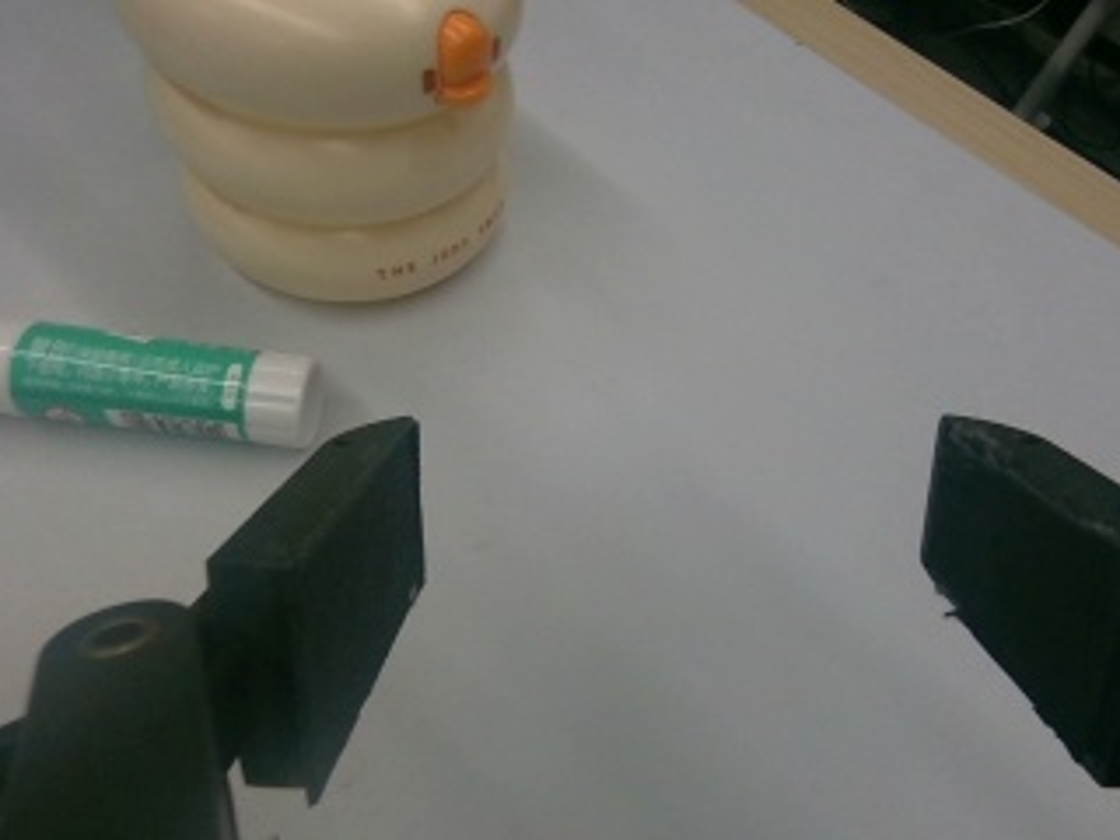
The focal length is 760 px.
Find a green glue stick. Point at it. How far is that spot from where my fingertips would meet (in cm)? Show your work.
Where the fingertips would meet: pixel (664, 463), depth ≈ 11.2 cm
Green glue stick: pixel (29, 369), depth ≈ 18.9 cm
Ahead = object depth - fingertip depth = 18.9 - 11.2 = 7.7 cm
Right of the fingertips ≈ -15.2 cm
Down from the fingertips ≈ -1.9 cm
Straight-line distance = √(ahead² + right² + down²) = √(7.7² + (-15.2)² + (-1.9)²) = 17.1 cm
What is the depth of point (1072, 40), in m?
1.345
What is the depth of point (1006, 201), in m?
0.336
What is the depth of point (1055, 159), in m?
0.397
